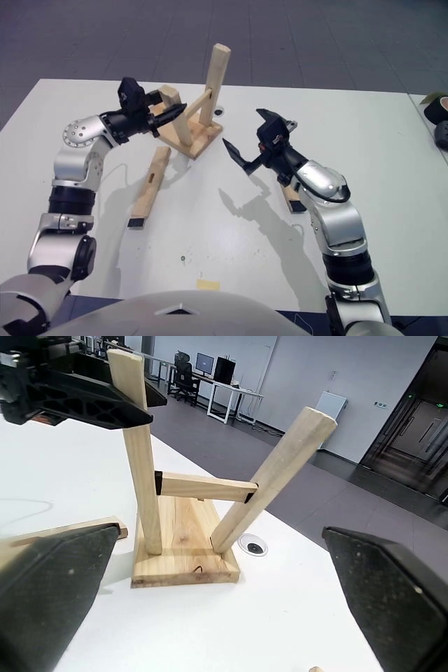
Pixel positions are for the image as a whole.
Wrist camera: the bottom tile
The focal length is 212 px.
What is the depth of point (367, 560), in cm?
6.8
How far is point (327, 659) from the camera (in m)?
0.250
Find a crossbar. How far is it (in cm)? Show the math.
Pixel: (203, 488)
Edge pixels: (155, 482), (251, 493)
Span in the image = √((251 − 155)² + (493 − 482)²) = 97 px
True span ≈ 10.7 cm
Distance from the camera = focal length × true span / span in the image = 212 × 10.7 / 97 = 23.4 cm
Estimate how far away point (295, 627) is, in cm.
27.1
